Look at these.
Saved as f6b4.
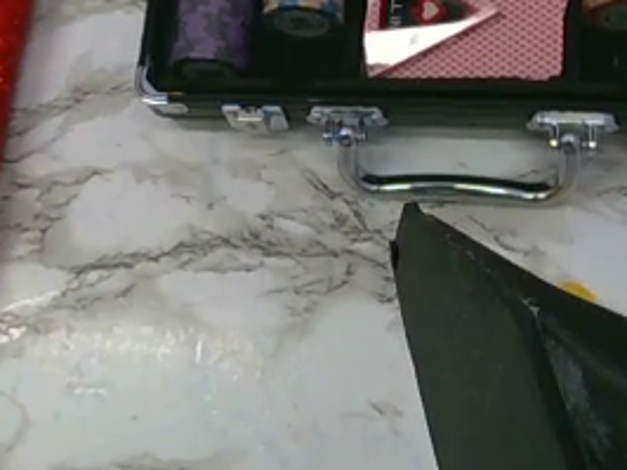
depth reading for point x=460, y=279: 4.9 inches
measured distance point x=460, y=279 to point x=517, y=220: 12.7 inches
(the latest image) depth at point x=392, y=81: 16.5 inches
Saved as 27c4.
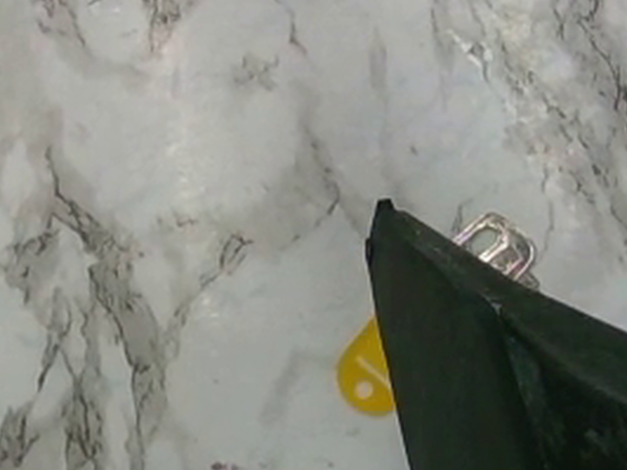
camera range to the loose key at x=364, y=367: 11.6 inches
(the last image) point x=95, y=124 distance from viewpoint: 12.8 inches
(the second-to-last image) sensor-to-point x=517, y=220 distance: 17.2 inches
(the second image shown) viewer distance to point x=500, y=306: 4.3 inches
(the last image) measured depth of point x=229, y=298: 12.1 inches
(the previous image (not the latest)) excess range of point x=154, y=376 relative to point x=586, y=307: 13.2 inches
